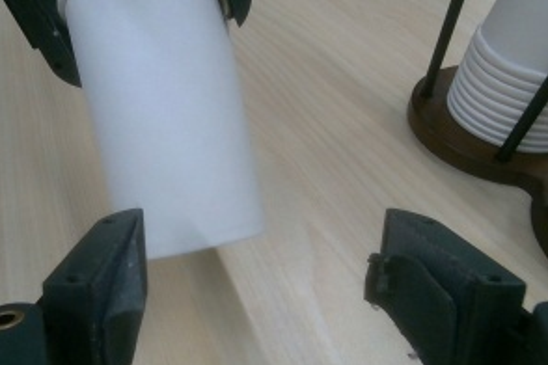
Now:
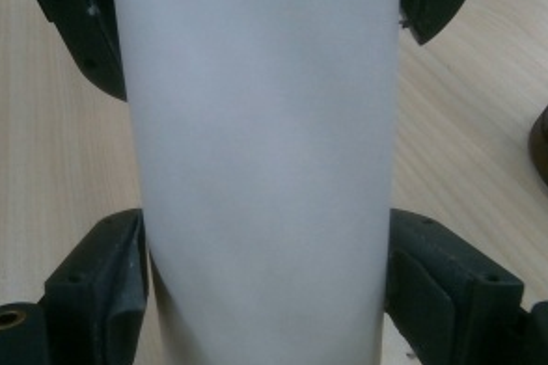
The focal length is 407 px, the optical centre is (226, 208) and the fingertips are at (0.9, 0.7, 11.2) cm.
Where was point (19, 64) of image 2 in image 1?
[1, 81]
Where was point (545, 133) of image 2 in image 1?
[414, 102]
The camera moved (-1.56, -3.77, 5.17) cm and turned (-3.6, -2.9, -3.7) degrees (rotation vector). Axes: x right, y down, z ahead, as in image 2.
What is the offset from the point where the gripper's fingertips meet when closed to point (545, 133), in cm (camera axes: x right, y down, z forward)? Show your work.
In image 1: (414, 102)
Lens distortion: small
Corrected for the turn = (414, 102) rotated by (3.6, 2.9, 3.7) degrees = (451, 85)
Disparity in x = 451 − 545 = -94 px
Pixels from centre = 451 − 226 = 225 px
Depth = (focal length × move right − pixels from centre × move ahead) ÷ disparity = (407 × (-1.56) − 225 × 5.17) ÷ (-94) = (-634.92 − 1163.25) ÷ (-94) = -1798.17 ÷ (-94) = 19.1 cm
Right of the camera ≈ 15.1 cm
Down from the camera ≈ -3.6 cm
Offset = (right, down, depth) − fingertips = (15.1, -3.6, 19.1) − (0.9, 0.7, 11.2) = (14.2, -4.3, 7.9) cm
Would closing now pinch that exact spot? no
